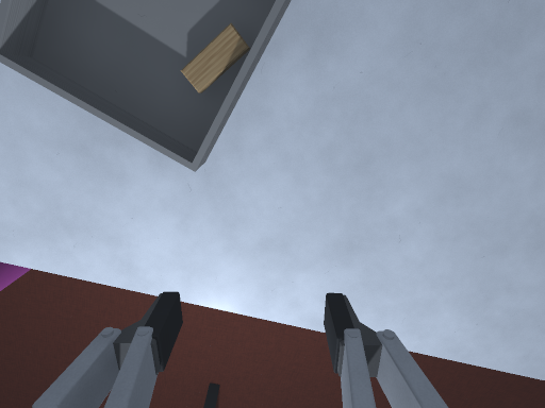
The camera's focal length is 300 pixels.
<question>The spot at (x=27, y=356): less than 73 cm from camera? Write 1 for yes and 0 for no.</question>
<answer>0</answer>
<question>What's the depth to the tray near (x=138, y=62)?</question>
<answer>22.3 cm, roughly.</answer>
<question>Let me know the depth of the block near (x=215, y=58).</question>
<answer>Approximately 20.9 cm.</answer>
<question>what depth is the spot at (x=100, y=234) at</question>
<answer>It's 27.8 cm away.</answer>
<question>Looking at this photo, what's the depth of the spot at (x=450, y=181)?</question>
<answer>The camera is 25.2 cm from the spot at (x=450, y=181).</answer>
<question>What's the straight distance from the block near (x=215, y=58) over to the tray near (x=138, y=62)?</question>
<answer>They're about 6.1 cm apart.</answer>
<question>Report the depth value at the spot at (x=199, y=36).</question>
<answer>Somewhere near 21.6 cm.</answer>
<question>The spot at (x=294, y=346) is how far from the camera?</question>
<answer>It's about 111.8 cm away.</answer>
